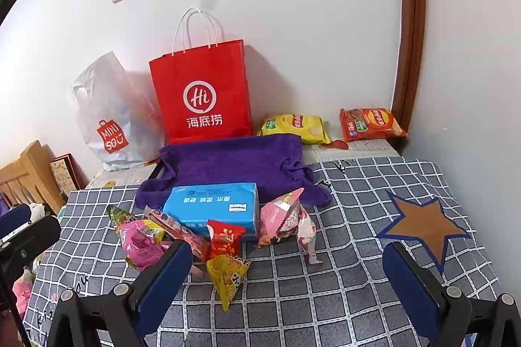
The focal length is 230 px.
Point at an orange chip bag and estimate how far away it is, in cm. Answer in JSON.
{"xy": [359, 124], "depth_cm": 60.5}
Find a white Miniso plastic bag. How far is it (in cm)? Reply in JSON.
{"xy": [117, 116], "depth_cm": 43.0}
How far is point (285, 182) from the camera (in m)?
0.436
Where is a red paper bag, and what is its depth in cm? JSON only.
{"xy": [201, 84], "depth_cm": 46.9}
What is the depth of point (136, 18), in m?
0.390
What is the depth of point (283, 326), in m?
0.232
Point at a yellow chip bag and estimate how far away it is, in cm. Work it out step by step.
Pixel: (308, 127)
Endpoints: (262, 125), (324, 131)
Size in pixels = sqrt((324 - 262)^2 + (131 - 125)^2) = 62 px
Physical size ≈ 16.5 cm
Distance = focal length * physical size / size in pixels = 230 * 16.5 / 62 = 61.2 cm
